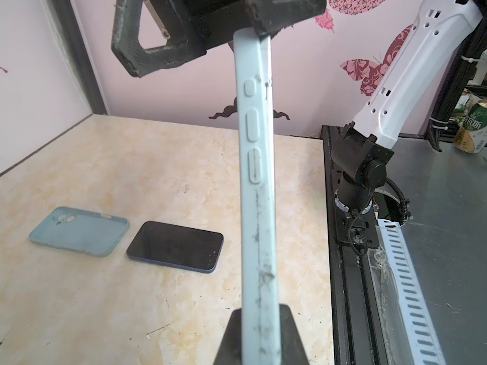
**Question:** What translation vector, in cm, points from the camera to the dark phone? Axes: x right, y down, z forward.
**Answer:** (-13.8, 10.6, 42.2)

